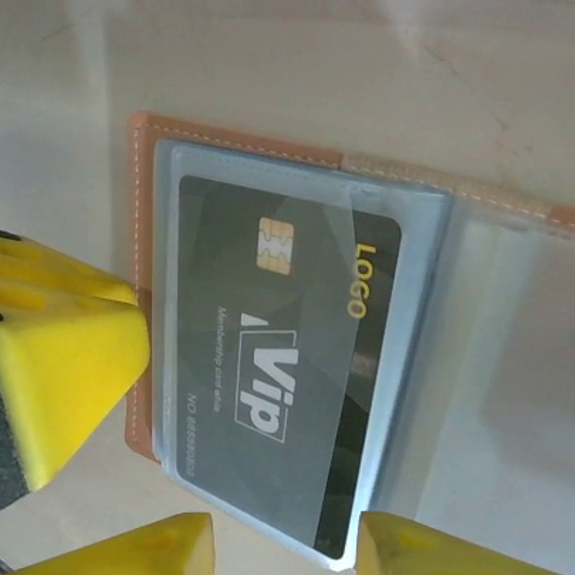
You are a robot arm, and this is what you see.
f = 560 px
**how much further forward from fingertips to the dark grey credit card located at (x=281, y=369)
Answer in cm.**
4.1

**sideways offset the dark grey credit card located at (x=281, y=369) vs gripper
Answer in cm. Use signs: + is right.**
-0.1

